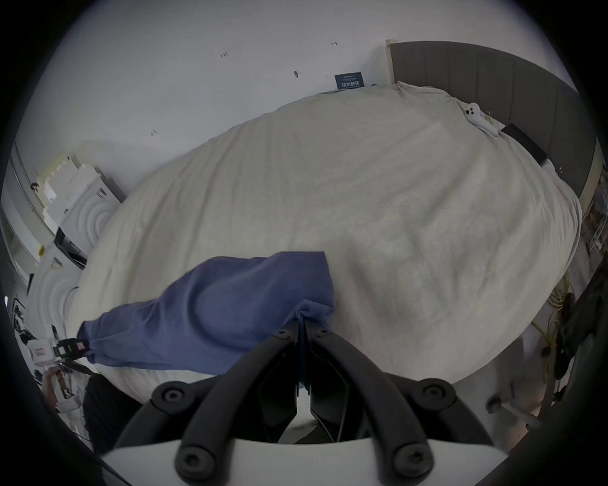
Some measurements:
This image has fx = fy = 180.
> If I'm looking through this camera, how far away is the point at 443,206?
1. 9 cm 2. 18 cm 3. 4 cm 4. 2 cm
2.
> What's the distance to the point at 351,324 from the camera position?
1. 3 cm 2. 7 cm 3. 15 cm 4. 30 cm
3.
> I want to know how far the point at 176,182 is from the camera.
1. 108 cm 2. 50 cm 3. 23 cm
2.
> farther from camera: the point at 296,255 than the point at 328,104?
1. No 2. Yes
1.
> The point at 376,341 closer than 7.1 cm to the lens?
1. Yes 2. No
2.
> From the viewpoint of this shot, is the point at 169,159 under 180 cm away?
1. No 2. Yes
2.
